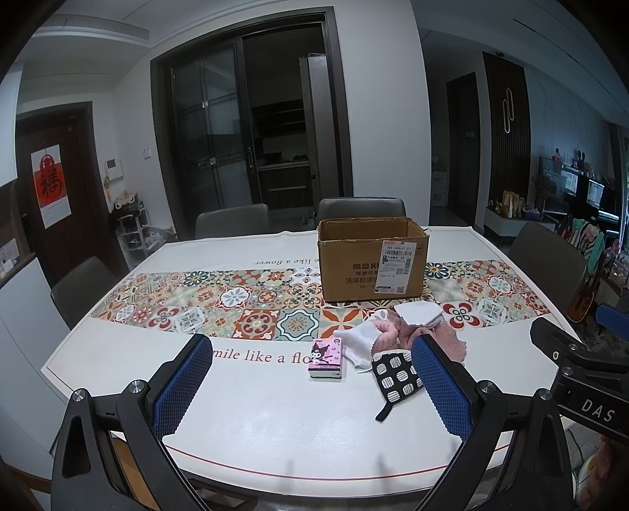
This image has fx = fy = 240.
**If the cardboard box at x=352, y=247 were set centered on the pink tissue pack, would some of the pink tissue pack still show around it when seen from above?**
no

**If the camera can't move and both are equally far away, which of the pink tissue pack or the cardboard box at x=352, y=247 would need a more telephoto setting to fill the picture?**
the pink tissue pack

